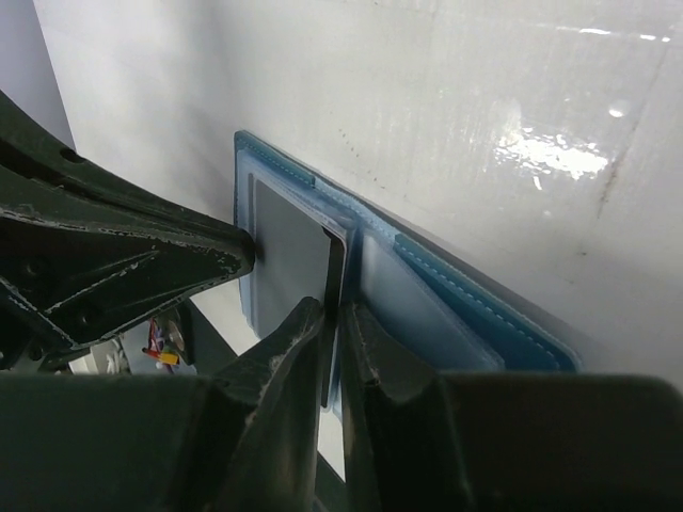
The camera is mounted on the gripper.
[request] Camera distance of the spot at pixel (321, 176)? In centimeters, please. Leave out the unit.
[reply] 15.0
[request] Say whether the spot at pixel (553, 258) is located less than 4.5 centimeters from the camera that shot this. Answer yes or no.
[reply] no
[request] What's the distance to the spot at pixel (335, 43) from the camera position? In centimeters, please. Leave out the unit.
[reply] 12.4
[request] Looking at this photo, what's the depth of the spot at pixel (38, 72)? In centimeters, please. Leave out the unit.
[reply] 51.6
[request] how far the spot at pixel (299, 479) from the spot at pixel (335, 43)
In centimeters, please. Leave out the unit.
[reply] 11.4
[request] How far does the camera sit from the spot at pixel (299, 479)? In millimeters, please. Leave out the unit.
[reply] 66
